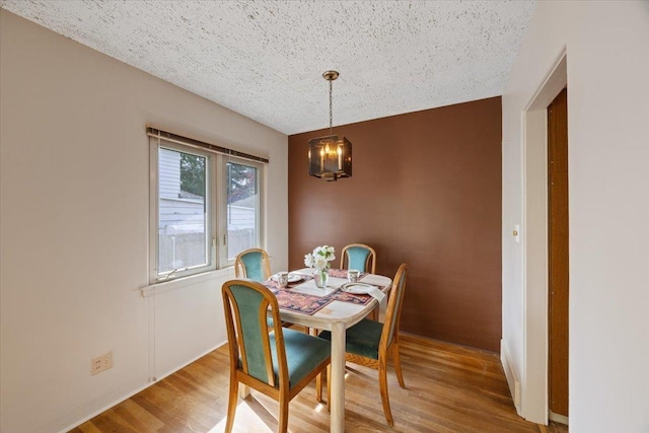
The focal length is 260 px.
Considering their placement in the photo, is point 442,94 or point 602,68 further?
point 442,94

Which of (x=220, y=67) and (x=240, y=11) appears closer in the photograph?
(x=240, y=11)

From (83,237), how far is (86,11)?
1367 mm

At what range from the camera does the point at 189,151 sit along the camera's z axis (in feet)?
7.97

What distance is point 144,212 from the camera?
2070 mm

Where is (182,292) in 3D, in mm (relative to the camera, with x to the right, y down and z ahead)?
(-1294, 691, 2328)

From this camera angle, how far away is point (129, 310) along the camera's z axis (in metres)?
1.97

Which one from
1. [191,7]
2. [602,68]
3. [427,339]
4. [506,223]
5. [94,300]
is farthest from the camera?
[427,339]

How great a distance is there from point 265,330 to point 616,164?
4.77ft

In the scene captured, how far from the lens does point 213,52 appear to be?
183 cm

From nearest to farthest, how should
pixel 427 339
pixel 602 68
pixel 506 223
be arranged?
pixel 602 68 < pixel 506 223 < pixel 427 339

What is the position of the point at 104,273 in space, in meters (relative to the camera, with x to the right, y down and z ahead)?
(-1.57, 0.41, 1.83)

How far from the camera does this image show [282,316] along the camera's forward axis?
1.58m

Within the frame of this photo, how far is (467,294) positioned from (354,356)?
151cm

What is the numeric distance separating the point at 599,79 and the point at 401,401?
81.8 inches

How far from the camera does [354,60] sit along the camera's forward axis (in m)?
1.93

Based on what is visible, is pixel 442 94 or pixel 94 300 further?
pixel 442 94

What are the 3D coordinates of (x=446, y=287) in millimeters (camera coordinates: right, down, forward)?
(1285, 747, 2697)

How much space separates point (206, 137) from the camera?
2.54 meters

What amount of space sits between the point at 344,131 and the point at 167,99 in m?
1.91

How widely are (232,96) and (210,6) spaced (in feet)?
3.69

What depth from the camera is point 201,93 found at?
8.04ft

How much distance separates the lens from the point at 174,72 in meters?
2.09
